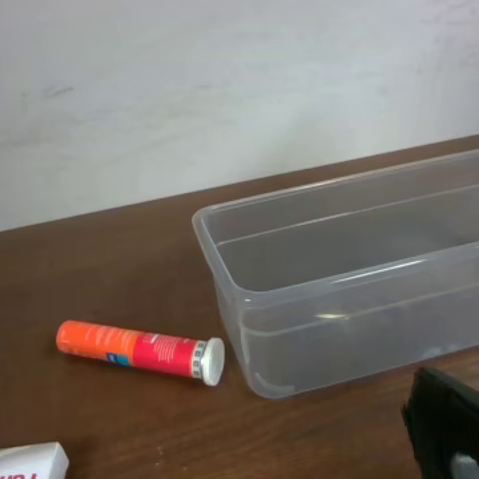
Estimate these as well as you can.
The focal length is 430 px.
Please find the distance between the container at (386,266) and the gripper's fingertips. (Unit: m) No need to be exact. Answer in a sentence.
The container at (386,266) sits 0.20 metres from the gripper's fingertips.
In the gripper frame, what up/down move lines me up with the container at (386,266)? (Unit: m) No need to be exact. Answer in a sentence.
In the end effector's frame, the vertical correction needed to align with the container at (386,266) is 0.06 metres down.
